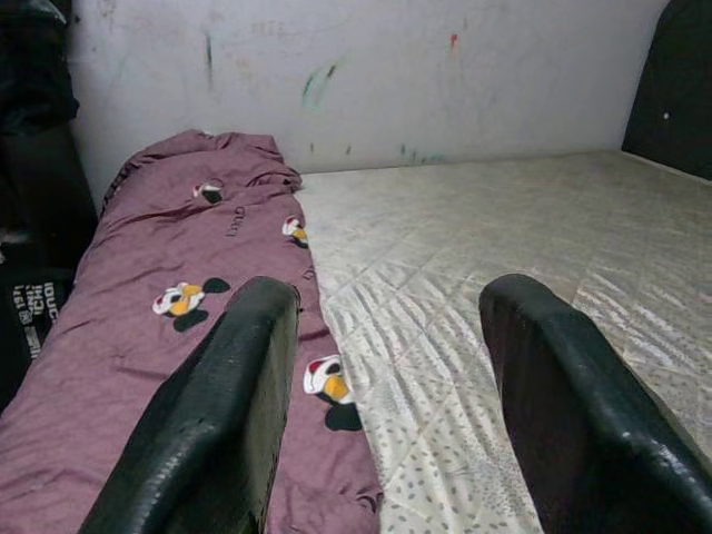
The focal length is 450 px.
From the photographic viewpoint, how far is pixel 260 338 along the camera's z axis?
0.072 meters

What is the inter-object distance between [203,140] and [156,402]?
1.327m

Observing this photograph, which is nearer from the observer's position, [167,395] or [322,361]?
[167,395]

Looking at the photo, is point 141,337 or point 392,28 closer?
point 141,337

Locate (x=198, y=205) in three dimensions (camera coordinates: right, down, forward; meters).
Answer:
(-0.373, -0.135, 1.070)

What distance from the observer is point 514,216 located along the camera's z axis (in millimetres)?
1135

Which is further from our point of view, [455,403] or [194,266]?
[194,266]

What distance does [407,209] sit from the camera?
1172 mm

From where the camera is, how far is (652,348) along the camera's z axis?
69.5 cm

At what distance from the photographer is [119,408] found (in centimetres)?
57.9

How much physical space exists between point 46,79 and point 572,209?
4.094 ft

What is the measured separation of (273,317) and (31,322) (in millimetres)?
1204

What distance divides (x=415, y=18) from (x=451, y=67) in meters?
0.182

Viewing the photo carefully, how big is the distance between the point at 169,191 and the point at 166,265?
0.974 ft

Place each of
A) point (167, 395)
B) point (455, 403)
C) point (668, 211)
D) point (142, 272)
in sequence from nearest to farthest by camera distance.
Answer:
point (167, 395) → point (455, 403) → point (142, 272) → point (668, 211)

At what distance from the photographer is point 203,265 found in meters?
0.879

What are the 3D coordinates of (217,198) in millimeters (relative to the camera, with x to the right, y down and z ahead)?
(-340, -156, 1110)

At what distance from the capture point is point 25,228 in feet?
3.311

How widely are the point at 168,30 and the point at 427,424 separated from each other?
1175 mm

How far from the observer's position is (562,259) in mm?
937

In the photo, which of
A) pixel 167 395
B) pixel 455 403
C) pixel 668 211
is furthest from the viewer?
pixel 668 211

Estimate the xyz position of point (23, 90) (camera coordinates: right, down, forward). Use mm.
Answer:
(-652, -336, 889)

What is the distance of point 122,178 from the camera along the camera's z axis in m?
1.237
